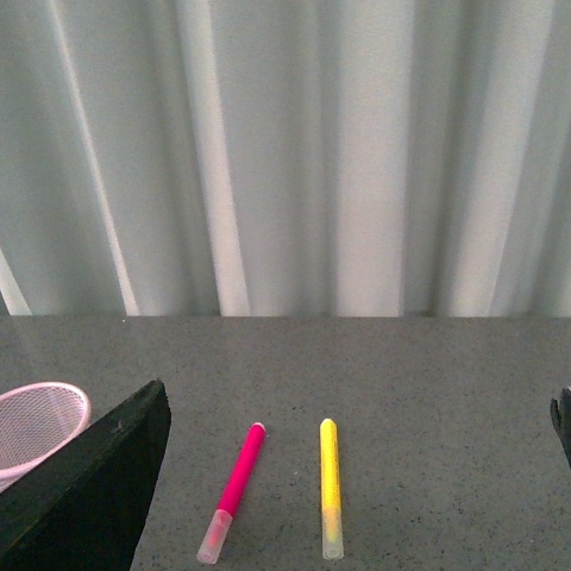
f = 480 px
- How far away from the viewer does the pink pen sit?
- 356 millimetres
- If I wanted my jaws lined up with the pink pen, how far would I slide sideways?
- 86 millimetres left
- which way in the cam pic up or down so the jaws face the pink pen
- Down
